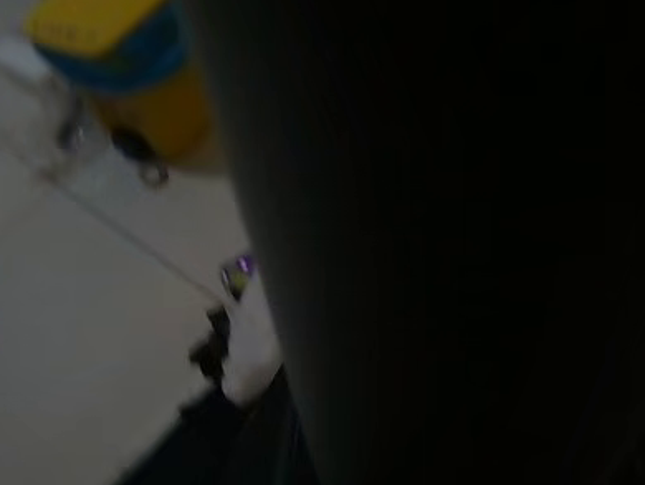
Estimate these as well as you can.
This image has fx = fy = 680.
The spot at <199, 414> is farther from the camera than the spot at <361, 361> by 83 centimetres.
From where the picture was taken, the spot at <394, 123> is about 4 centimetres away.
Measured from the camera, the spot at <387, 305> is 5 centimetres away.
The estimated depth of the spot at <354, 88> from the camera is 4 centimetres.
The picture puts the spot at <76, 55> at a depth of 101 centimetres.
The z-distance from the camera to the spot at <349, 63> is 4 centimetres.
